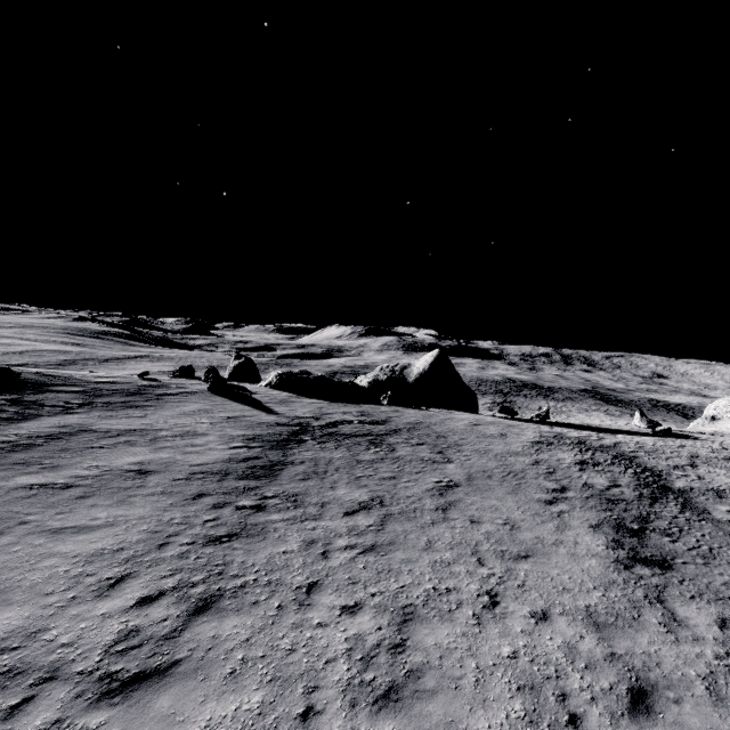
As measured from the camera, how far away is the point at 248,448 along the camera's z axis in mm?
16812

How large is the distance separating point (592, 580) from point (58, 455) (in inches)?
725

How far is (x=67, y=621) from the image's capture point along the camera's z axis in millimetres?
6770

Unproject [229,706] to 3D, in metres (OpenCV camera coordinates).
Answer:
(-2.02, 5.11, 5.46)

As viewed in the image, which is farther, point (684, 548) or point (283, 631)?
point (684, 548)

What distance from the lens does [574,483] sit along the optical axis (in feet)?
53.3

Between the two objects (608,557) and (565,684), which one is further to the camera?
(608,557)

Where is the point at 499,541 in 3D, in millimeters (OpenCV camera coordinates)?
(3973, 5224, 10820)

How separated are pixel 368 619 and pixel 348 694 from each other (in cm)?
162

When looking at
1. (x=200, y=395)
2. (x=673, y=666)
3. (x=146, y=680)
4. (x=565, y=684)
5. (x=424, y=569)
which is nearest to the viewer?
(x=146, y=680)

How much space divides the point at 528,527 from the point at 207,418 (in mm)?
16966

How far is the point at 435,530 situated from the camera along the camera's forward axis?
11.1 m

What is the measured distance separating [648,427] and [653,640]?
34.7 meters

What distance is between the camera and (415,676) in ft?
20.3

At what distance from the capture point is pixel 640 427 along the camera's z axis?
36.2 metres

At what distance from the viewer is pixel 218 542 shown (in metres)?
9.62

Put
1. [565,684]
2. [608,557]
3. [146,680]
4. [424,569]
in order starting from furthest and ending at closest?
[608,557], [424,569], [565,684], [146,680]

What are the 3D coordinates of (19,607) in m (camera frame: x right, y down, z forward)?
(-6.61, 4.65, 7.00)

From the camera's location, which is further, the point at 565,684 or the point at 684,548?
the point at 684,548

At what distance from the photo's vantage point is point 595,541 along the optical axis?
11297 millimetres

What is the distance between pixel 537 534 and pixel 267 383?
1064 inches

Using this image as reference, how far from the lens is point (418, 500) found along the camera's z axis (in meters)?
13.2

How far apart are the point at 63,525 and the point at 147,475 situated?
3.49 metres
